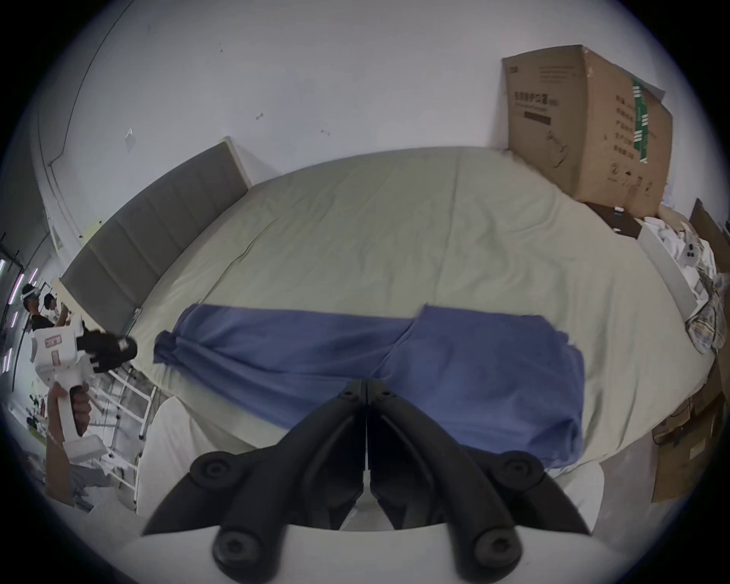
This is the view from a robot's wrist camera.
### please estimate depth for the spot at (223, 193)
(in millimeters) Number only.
943

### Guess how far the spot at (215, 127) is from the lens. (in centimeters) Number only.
84.7

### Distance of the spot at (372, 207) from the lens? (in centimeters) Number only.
50.5

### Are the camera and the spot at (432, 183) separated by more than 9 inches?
Yes

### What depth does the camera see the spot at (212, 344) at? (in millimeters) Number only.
307

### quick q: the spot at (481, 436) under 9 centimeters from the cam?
No

